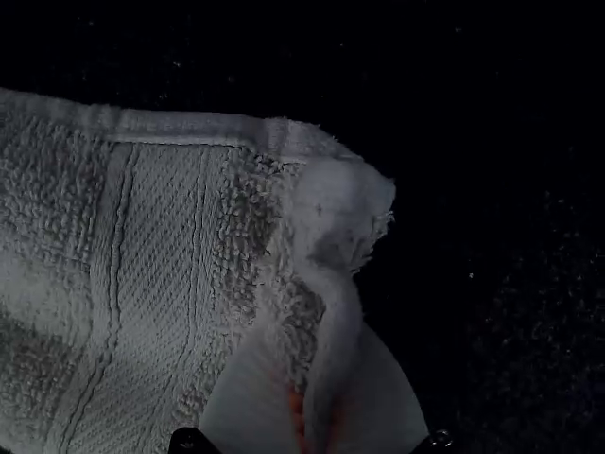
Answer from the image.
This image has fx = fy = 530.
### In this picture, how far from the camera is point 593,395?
The camera is 12 centimeters from point 593,395.

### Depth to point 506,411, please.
Around 12 centimeters.

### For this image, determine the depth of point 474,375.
I'd say 12 centimeters.

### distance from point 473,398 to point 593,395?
4 centimeters

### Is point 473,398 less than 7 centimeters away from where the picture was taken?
No.

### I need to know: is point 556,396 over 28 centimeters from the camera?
No.

